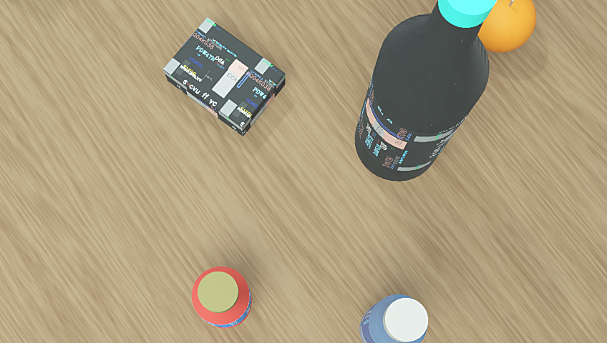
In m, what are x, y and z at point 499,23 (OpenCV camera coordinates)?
(0.169, -0.127, 0.721)

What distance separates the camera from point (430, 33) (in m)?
0.500

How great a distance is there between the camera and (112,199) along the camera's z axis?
2.390 ft

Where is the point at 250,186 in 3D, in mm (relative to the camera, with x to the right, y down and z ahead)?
(-47, 14, 734)

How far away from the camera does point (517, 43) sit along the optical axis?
0.735m

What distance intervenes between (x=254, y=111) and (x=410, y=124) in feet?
0.599

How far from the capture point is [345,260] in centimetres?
72.1

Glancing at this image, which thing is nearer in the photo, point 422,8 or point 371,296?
point 371,296

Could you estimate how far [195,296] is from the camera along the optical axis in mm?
643

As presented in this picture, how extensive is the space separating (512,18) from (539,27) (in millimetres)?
70

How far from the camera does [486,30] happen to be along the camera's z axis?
2.390 feet

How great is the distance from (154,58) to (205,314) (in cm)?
25.2

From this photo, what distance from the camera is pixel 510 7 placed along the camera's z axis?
2.364 ft

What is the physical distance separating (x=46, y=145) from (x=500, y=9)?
1.356 feet

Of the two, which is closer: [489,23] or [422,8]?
[489,23]

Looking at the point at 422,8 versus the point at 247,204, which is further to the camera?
the point at 422,8

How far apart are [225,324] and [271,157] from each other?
0.530 ft

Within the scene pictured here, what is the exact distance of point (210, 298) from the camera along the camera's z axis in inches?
24.45

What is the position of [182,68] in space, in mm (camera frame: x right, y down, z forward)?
(-104, -89, 725)

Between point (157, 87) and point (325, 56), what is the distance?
6.08 inches

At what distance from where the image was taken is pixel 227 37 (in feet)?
2.404
